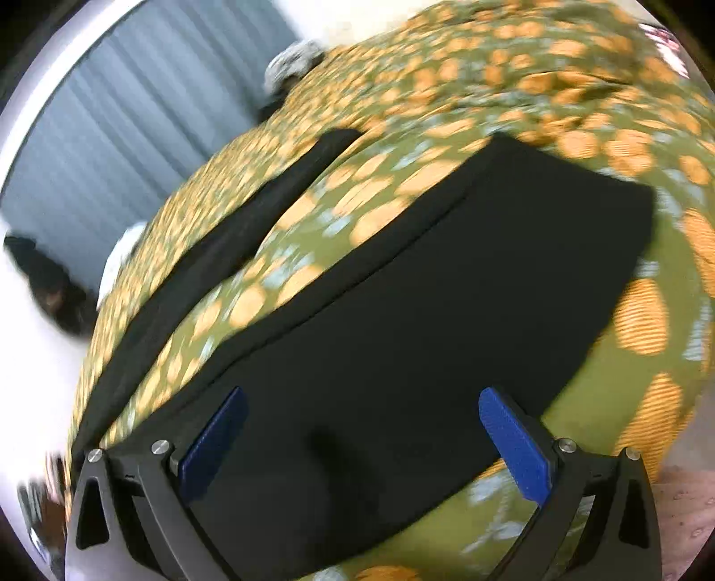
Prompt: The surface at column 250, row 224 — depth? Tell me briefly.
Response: 31.1cm from the camera.

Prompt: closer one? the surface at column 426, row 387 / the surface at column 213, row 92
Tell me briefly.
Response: Pretty sure it's the surface at column 426, row 387.

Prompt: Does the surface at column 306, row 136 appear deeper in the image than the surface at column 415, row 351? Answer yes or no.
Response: Yes

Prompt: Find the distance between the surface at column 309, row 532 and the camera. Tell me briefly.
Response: 9.0cm from the camera.

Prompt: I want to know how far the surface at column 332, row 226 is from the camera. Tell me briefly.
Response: Approximately 21.1cm.

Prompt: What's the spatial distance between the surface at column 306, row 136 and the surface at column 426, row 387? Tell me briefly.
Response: Roughly 58.8cm in a straight line.

